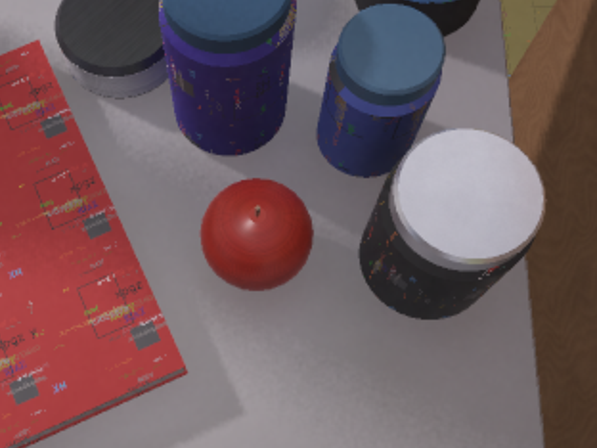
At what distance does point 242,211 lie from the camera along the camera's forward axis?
0.419 metres

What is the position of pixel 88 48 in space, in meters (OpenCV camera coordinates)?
(-0.137, -0.114, 0.483)

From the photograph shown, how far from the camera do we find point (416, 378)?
1.486 feet

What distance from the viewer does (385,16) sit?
423mm

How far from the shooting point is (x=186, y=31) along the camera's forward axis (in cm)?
38.5

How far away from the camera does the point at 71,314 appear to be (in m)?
0.428

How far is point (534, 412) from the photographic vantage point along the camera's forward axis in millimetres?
451

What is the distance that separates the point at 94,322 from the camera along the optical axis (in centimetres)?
42.7

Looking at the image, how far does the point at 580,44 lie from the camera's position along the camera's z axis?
2.364ft
